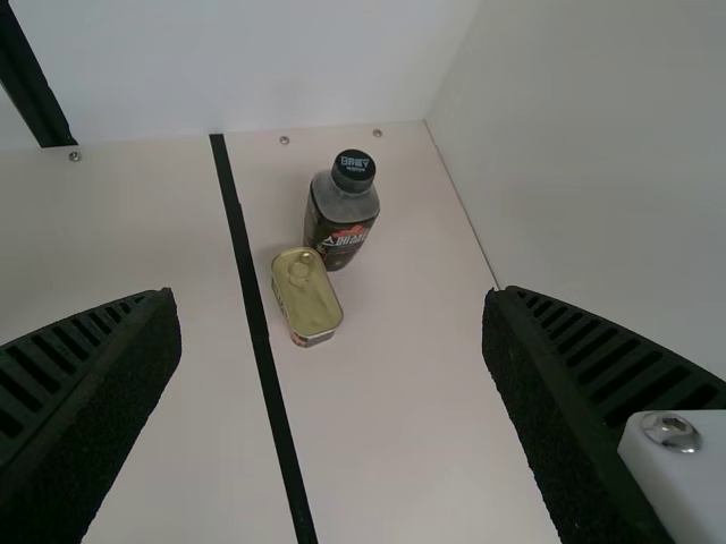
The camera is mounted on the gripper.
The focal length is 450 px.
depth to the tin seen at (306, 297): 0.475 m.
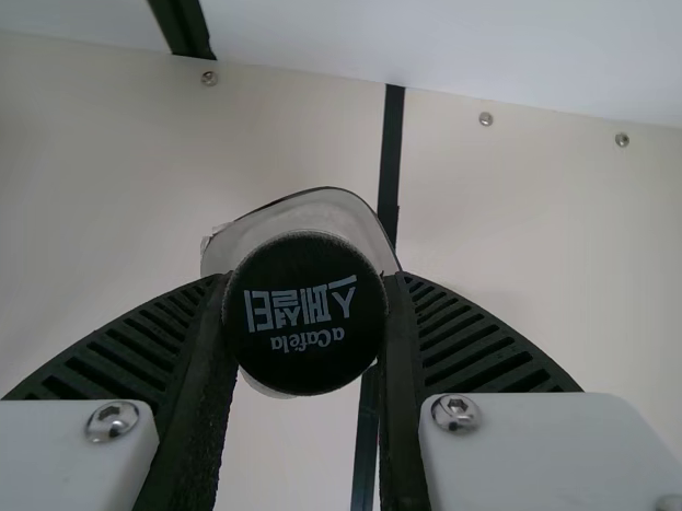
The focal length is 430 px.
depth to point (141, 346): 0.086 m.
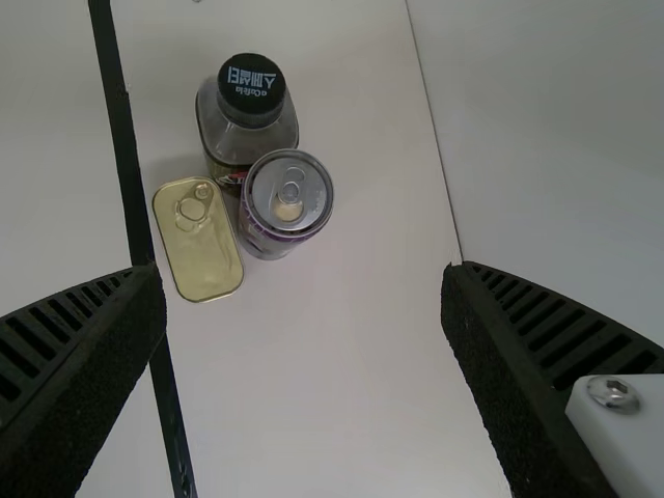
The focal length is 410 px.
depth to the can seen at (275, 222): 0.245 m.
